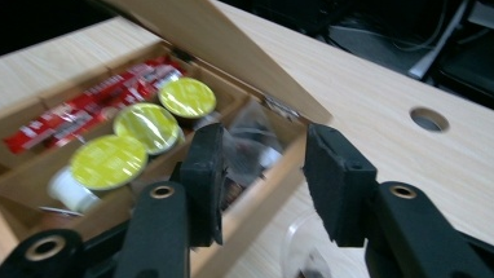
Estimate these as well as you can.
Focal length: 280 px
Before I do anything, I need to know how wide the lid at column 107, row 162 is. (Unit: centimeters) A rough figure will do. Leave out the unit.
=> 5
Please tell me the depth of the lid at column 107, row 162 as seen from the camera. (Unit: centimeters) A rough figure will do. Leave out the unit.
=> 20
